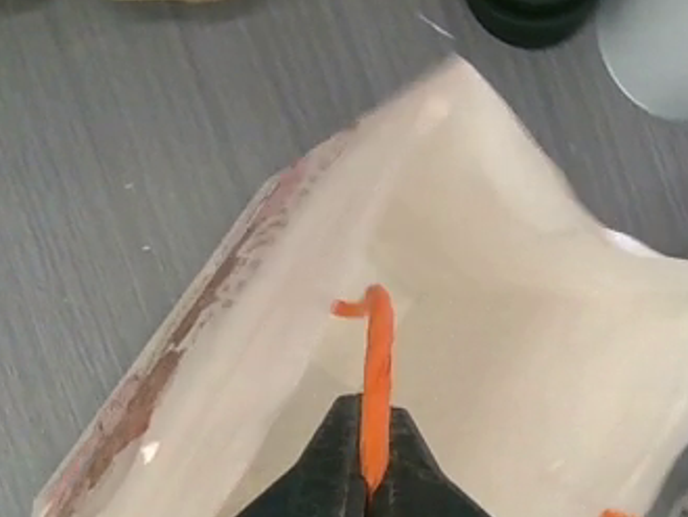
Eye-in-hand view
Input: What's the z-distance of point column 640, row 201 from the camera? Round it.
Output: 20 in
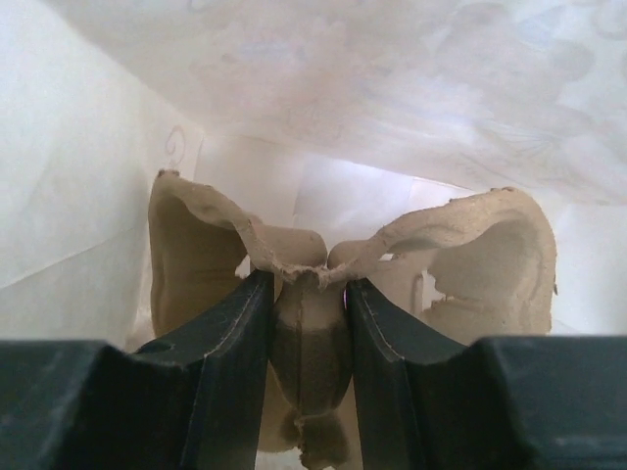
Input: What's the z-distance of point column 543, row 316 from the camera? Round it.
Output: 7 in
